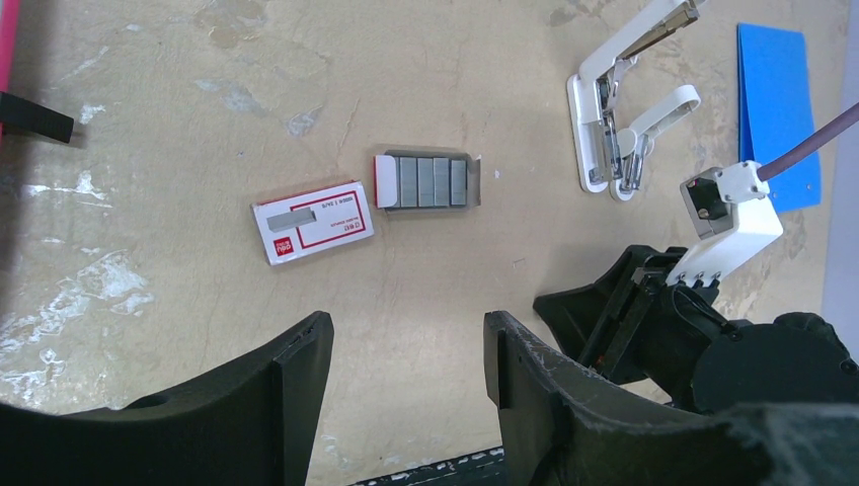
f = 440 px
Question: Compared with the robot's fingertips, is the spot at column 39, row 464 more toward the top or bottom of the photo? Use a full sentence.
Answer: The spot at column 39, row 464 is nearer the bottom of the photo than the robot's fingertips.

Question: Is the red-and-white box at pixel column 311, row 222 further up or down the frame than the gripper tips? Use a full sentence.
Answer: In the frame, the red-and-white box at pixel column 311, row 222 appears further up.

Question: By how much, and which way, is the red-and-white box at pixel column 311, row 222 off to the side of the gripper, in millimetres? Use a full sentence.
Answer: The left-right offset of the red-and-white box at pixel column 311, row 222 with respect to the end effector is 69 mm to the left.

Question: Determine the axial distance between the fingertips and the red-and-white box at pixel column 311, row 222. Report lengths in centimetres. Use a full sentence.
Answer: The forward distance from the fingertips along the gripper's pointing direction to the red-and-white box at pixel column 311, row 222 is 11.0 cm.

